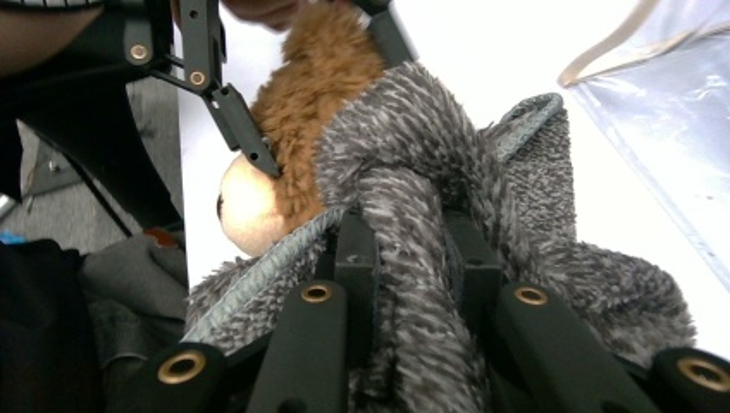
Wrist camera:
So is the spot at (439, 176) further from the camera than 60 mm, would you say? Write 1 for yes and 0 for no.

1

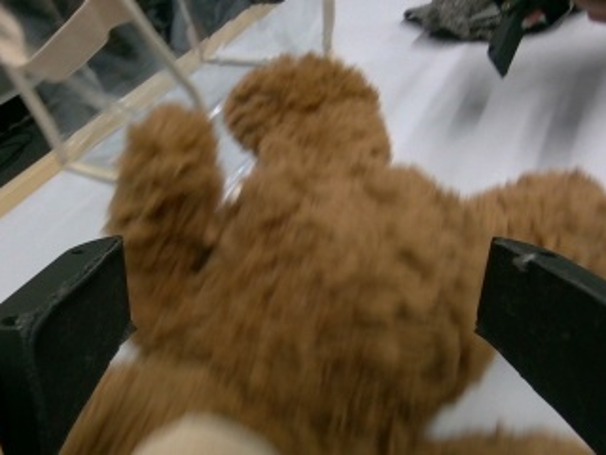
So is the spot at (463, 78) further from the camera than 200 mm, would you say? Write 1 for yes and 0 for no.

1

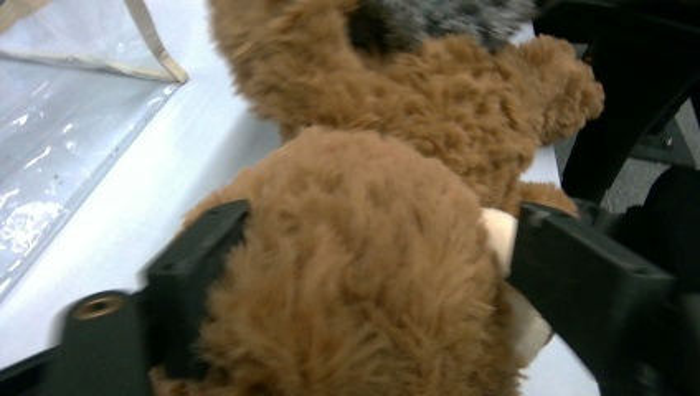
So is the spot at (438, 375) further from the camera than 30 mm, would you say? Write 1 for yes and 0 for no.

1

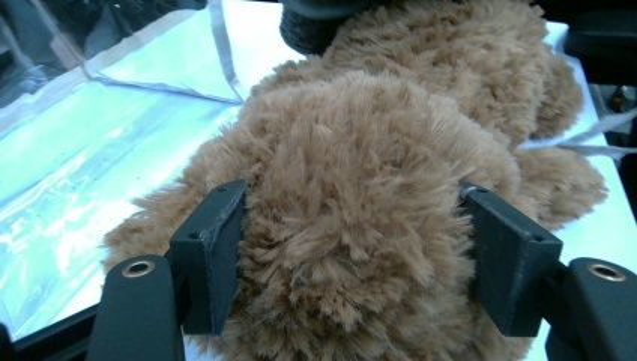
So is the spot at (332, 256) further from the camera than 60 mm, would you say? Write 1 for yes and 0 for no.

1

